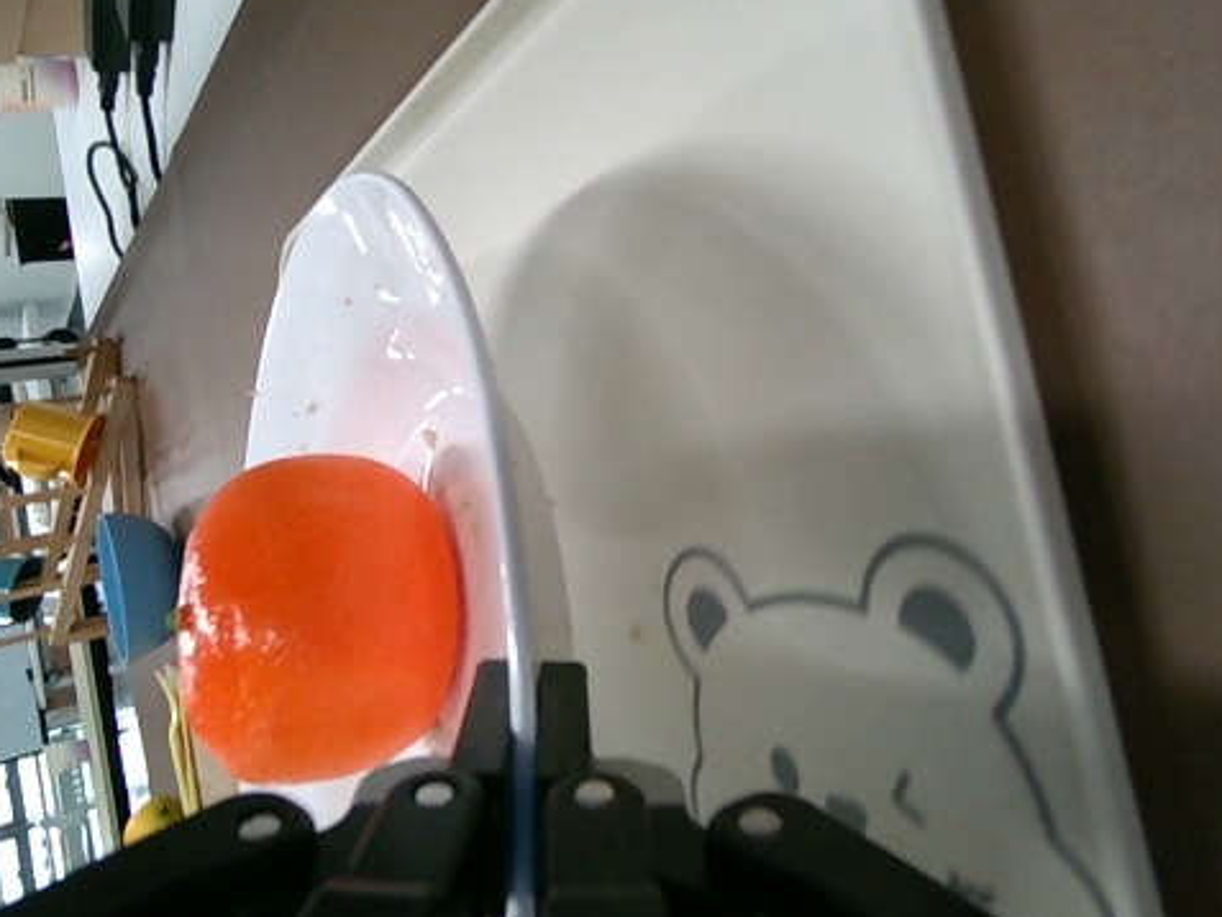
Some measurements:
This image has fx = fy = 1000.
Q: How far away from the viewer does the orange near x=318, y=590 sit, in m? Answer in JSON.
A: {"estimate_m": 0.199}
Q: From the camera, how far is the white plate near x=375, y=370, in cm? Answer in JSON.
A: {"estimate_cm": 24.4}
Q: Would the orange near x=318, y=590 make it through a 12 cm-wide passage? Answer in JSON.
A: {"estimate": true}
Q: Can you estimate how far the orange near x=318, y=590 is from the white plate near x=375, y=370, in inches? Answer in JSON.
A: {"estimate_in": 2.5}
